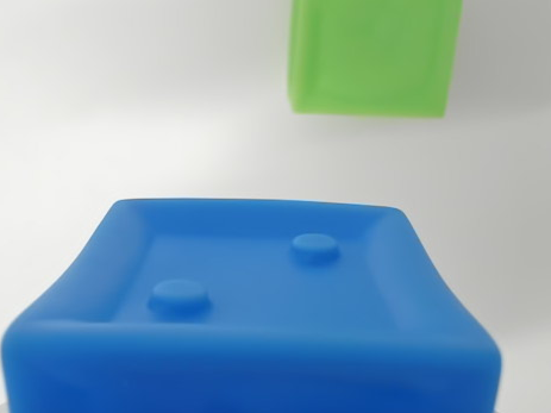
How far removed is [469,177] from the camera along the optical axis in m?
0.271

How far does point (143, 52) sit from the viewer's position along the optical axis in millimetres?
254

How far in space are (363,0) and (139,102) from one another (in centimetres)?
10.8

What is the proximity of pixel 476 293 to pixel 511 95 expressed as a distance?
9.2cm

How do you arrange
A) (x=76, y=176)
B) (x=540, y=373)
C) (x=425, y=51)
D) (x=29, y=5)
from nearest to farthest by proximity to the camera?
1. (x=425, y=51)
2. (x=29, y=5)
3. (x=76, y=176)
4. (x=540, y=373)

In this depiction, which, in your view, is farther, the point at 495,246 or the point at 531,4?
the point at 495,246

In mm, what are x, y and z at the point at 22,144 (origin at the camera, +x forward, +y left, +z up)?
(264, 112, 27)

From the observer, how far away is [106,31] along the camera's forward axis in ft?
0.825

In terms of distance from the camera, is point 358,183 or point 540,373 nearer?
point 358,183

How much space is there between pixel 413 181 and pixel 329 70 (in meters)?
0.084

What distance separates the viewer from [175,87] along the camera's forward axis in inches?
10.17

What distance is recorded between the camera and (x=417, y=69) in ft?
0.681

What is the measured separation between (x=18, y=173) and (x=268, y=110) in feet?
0.378

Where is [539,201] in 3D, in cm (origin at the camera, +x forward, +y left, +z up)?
(27.4, -11.8, 0.2)

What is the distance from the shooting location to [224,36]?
0.828 ft

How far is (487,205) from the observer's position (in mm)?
274

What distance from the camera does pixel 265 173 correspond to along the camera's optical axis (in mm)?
269

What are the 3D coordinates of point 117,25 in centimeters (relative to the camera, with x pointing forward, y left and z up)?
(25.1, 6.6, 7.5)

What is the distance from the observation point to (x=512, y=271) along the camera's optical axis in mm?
284

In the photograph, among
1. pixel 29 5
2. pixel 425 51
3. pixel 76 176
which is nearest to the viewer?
pixel 425 51

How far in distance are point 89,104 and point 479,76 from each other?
0.546ft

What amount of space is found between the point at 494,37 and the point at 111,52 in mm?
160

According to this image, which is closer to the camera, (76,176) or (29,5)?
(29,5)
